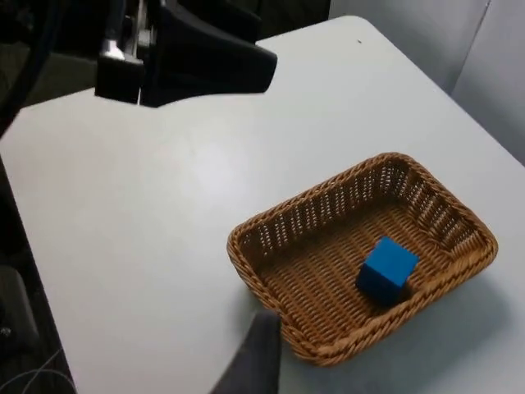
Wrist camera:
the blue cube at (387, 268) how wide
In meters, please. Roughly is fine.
about 0.05 meters

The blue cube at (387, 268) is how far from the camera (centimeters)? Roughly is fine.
about 58 centimeters

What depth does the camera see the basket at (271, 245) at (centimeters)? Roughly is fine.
about 64 centimeters

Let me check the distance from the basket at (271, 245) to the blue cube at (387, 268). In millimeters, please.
about 148 millimeters

